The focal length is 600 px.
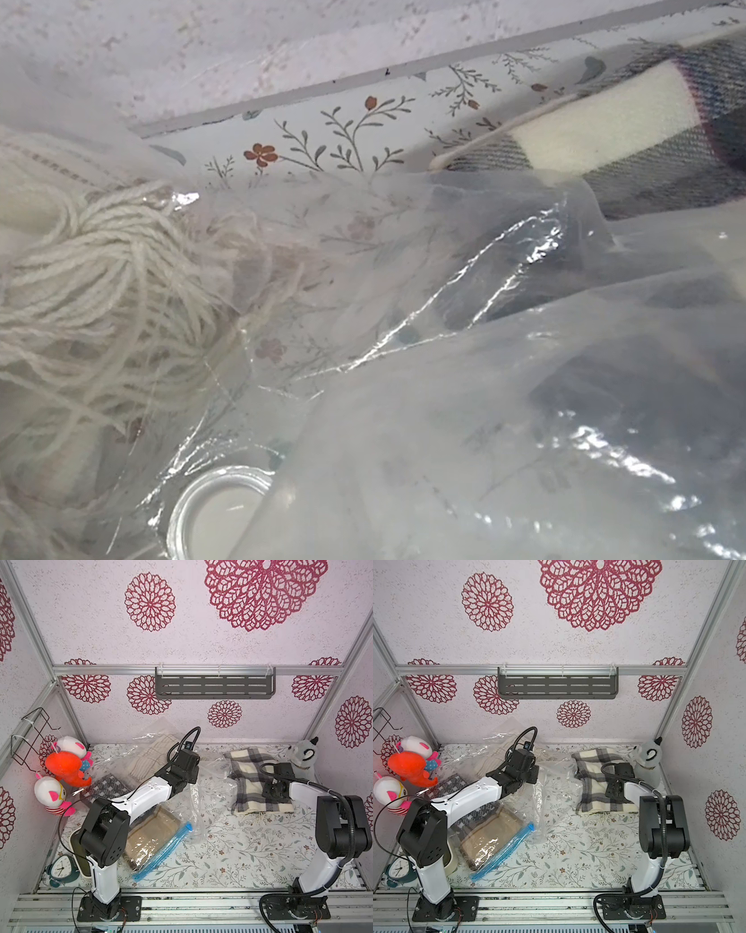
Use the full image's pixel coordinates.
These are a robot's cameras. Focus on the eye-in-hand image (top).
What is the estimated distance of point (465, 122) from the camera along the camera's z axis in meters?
0.41

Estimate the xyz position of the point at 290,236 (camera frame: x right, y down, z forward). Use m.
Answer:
(-0.047, -0.021, 0.334)

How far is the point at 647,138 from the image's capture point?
36.4 cm

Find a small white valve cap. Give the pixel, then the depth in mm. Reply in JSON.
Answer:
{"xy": [216, 525], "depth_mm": 244}

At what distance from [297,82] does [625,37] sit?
0.699 feet

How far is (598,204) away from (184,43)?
245 millimetres

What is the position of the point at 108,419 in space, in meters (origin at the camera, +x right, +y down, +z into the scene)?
(-0.121, 0.060, 0.254)

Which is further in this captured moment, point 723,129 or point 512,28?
point 512,28

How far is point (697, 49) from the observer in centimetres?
37.8

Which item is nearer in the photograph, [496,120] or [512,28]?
[496,120]

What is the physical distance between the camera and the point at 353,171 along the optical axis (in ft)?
1.22

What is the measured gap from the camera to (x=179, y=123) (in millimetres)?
373

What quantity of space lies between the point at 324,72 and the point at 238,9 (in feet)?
0.22

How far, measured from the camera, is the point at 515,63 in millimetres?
447

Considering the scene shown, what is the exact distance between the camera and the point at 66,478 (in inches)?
9.32

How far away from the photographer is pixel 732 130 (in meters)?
0.37
